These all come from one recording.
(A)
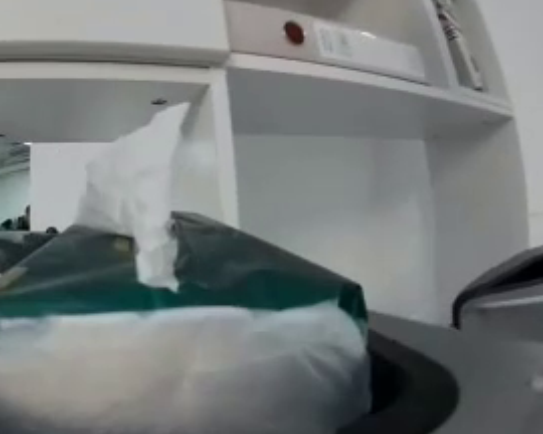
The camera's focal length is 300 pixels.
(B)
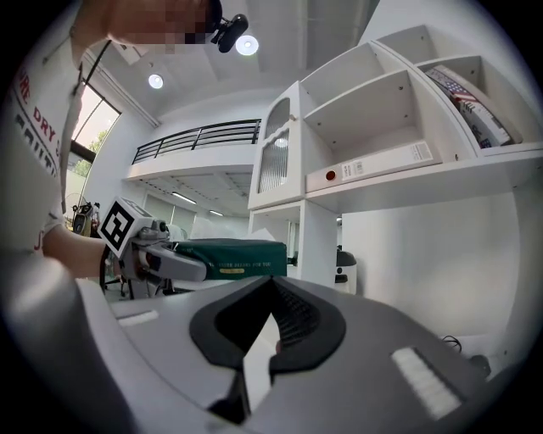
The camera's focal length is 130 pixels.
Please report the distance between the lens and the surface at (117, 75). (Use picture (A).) From where the picture was taken, the surface at (117, 75) is about 191 millimeters away.
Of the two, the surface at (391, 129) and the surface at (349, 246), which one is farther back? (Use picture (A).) Comparing the surface at (349, 246) and the surface at (391, 129), the more distant object is the surface at (349, 246).
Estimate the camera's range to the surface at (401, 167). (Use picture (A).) The z-distance from the camera to the surface at (401, 167) is 850 millimeters.
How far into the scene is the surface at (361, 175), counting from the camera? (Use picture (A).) From where the picture was taken, the surface at (361, 175) is about 898 millimeters away.
